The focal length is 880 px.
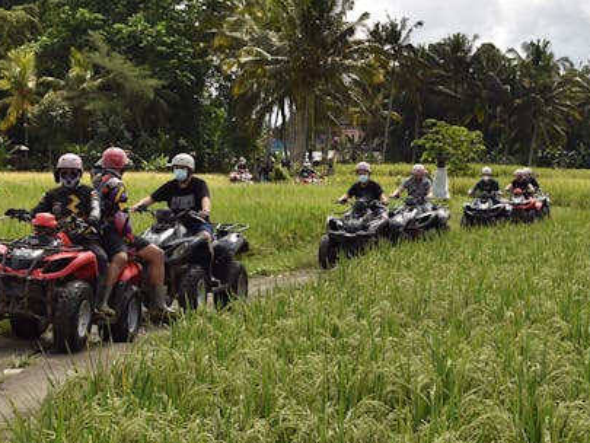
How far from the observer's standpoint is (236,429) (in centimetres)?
388

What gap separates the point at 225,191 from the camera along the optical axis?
80.0ft

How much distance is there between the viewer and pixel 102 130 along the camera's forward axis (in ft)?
138

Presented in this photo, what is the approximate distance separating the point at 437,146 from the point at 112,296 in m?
32.6

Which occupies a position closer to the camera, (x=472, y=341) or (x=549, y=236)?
(x=472, y=341)

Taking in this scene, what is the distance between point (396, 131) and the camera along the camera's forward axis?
67.1 meters

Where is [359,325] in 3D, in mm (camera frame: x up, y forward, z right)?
(-690, 5821, 427)

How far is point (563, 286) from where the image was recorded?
25.4 ft

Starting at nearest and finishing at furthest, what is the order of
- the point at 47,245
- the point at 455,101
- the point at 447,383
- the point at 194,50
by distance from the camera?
the point at 447,383, the point at 47,245, the point at 194,50, the point at 455,101

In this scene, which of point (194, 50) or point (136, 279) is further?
point (194, 50)

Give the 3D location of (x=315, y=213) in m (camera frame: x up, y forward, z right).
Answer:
(0.17, 18.77, 0.44)

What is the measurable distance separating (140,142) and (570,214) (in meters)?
26.7

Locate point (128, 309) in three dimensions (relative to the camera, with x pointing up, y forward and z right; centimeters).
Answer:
(-83, 854, -157)

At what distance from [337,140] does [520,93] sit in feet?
58.6

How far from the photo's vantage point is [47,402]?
4.17m

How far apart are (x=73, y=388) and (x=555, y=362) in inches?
98.3

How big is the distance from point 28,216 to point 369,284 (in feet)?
10.5

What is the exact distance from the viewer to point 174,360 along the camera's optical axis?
489 centimetres

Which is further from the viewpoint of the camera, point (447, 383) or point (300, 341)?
point (300, 341)

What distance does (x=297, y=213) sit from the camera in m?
18.4

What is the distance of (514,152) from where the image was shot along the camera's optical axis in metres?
67.0

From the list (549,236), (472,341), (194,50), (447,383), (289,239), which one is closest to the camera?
(447,383)

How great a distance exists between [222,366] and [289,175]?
101ft
